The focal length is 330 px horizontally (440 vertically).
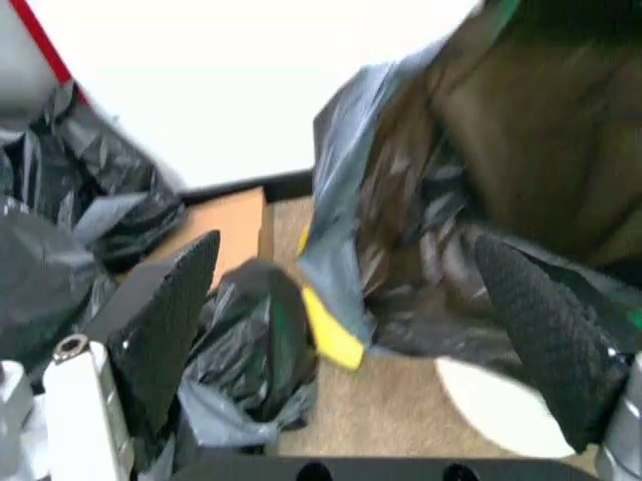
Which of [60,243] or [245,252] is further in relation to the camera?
[245,252]

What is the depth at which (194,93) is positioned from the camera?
1.683ft

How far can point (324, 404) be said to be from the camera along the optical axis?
0.446 meters

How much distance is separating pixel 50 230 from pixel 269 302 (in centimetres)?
23.5

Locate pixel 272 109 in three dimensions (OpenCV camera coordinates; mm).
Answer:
(-76, -160, 524)

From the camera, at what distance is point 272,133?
1.808 ft

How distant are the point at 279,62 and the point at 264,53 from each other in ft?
0.077

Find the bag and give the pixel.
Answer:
(452,199)

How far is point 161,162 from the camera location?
0.592 m

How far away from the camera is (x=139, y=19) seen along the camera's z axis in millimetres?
450

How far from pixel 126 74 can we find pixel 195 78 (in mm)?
106

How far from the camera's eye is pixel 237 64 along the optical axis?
19.04 inches

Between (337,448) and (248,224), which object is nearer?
(337,448)

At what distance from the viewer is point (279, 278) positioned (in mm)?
408

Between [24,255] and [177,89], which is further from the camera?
[177,89]

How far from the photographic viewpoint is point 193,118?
538mm

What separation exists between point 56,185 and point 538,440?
747 millimetres

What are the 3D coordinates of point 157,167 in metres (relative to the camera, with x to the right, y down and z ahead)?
(-0.300, -0.103, 0.600)
